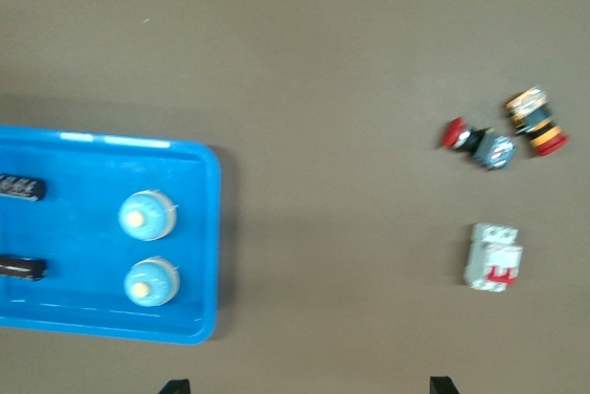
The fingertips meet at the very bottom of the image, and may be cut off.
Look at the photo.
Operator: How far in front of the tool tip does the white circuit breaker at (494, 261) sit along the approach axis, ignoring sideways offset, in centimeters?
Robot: 29.6 cm.
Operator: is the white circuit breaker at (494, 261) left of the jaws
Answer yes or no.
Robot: No.
